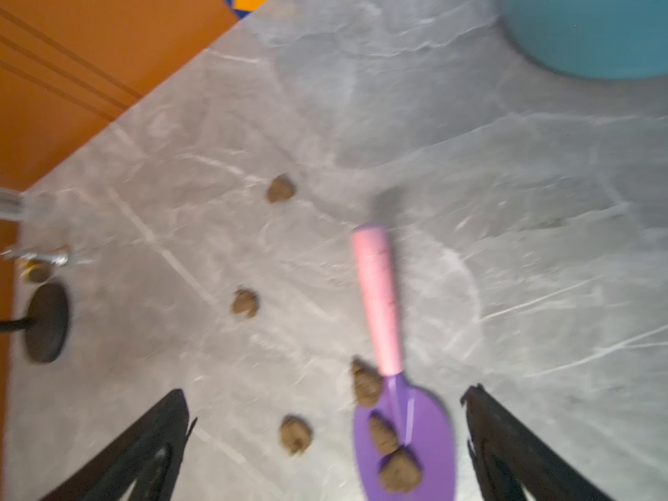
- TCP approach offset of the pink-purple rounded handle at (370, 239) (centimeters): 12
